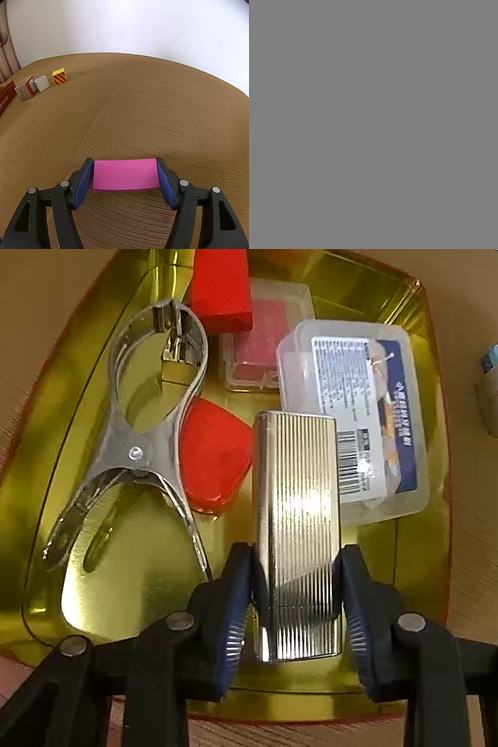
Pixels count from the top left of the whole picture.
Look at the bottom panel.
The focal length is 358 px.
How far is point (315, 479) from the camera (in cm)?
11.5
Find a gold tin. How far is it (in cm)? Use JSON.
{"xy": [26, 462], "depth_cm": 12.5}
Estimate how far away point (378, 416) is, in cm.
15.9
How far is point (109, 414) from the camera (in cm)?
14.8
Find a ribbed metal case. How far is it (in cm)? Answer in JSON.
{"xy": [296, 521], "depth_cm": 11.0}
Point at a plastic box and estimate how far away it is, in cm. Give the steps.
Pixel: (357, 409)
Edges: (339, 321), (366, 524)
Size in the image = √((366 - 339)² + (524 - 321)²) = 205 px
True size ≈ 9.4 cm
Distance = focal length · true size / size in the image = 358 · 9.4 / 205 = 16.4 cm
